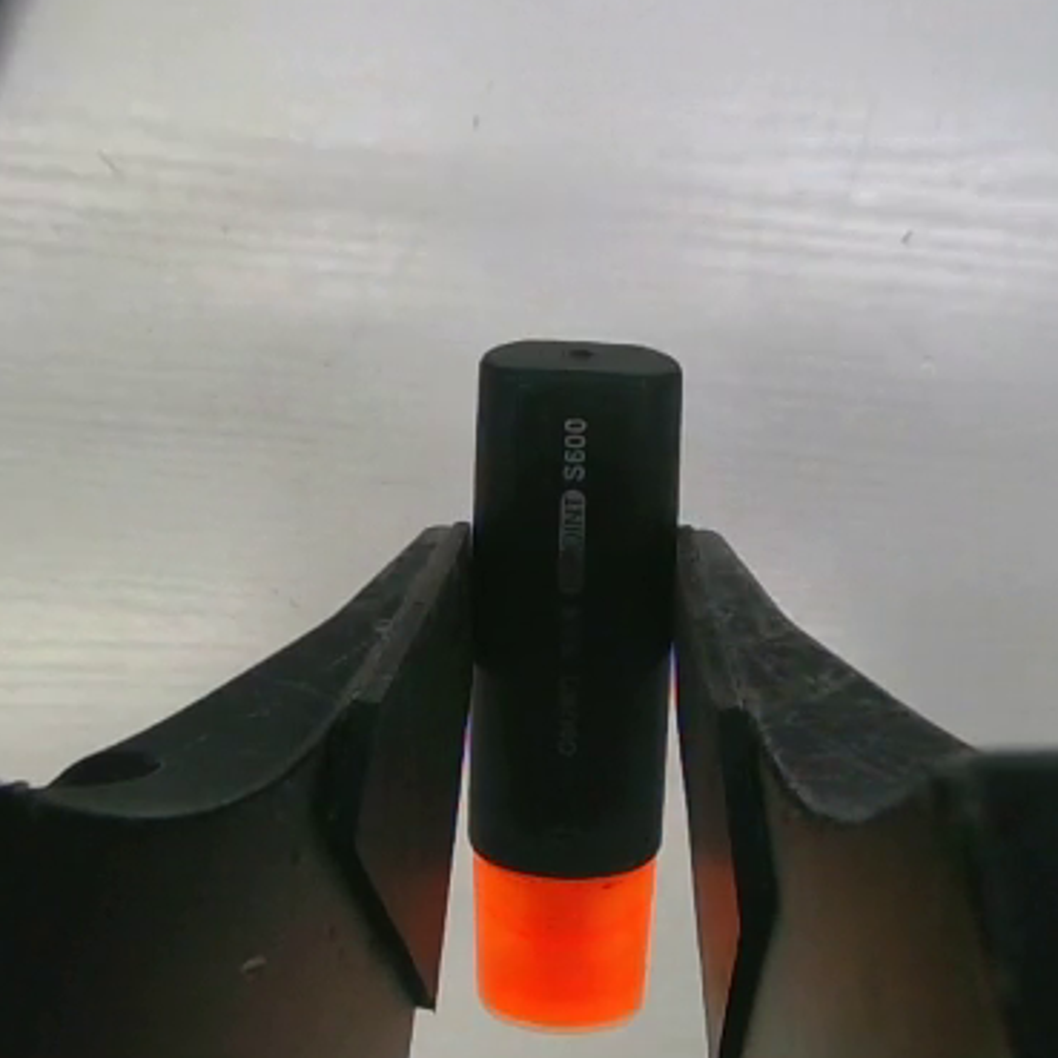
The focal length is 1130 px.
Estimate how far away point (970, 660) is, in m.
0.258
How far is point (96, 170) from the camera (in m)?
0.224
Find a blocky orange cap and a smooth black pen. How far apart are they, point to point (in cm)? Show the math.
Blocky orange cap: pixel (560, 939), depth: about 14.7 cm
Smooth black pen: pixel (577, 503), depth: about 13.3 cm
Offset across the image: about 5.8 cm
Depth offset = 14.7 - 13.3 = 1.4 cm
Straight-line distance = sqrt(offset across the image^2 + depth offset^2) = sqrt(5.8^2 + 1.4^2) = 6.0 cm
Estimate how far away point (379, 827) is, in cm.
8.9
